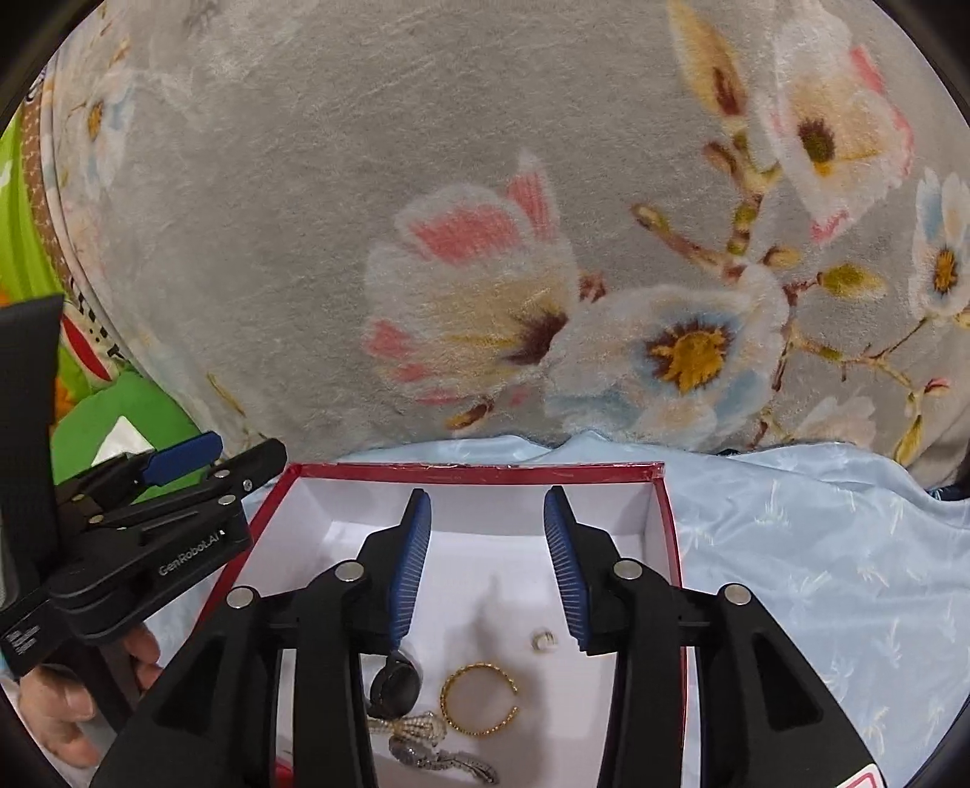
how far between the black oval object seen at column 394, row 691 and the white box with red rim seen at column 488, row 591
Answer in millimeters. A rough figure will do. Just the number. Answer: 114
